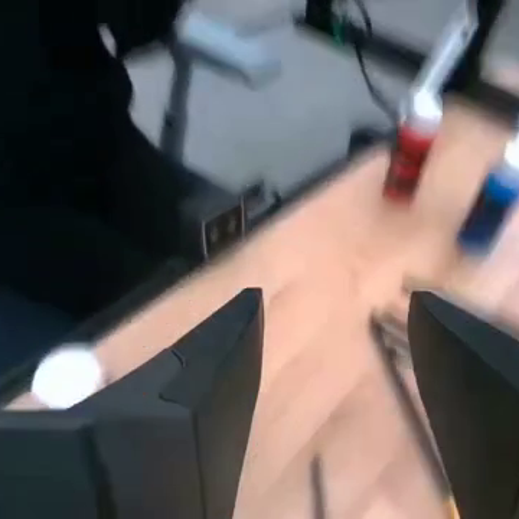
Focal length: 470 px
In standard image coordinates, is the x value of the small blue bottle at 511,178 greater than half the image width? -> yes
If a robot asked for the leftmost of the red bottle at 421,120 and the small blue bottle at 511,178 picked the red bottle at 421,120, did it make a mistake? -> no
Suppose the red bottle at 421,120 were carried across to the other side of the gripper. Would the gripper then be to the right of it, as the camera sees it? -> yes
